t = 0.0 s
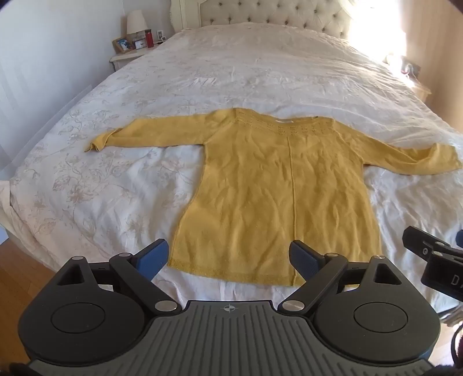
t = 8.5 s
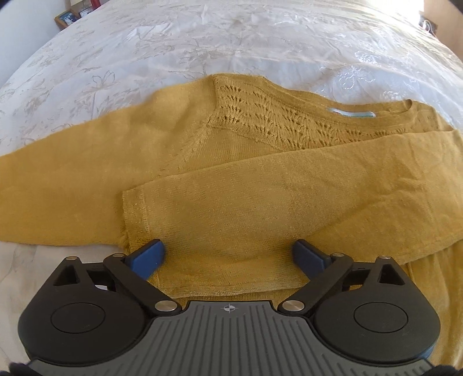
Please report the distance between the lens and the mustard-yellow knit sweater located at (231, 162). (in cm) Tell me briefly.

15.6 centimeters or so.

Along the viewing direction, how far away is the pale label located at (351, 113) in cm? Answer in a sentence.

The camera is 18.0 centimeters from the pale label located at (351, 113).

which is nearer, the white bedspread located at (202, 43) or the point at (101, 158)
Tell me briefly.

The point at (101, 158), I think.

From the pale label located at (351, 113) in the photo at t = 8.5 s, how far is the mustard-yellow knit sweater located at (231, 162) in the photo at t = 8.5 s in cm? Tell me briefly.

Close to 13.6 centimeters.

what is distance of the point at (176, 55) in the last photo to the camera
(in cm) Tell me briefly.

23.7 centimeters from the camera.

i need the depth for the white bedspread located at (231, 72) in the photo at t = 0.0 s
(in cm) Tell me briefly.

Depth: 81.5 centimeters.

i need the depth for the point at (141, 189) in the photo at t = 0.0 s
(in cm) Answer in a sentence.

The camera is 43.9 centimeters from the point at (141, 189) in the photo at t = 0.0 s.

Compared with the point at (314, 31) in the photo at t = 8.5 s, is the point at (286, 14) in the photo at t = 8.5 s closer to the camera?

No

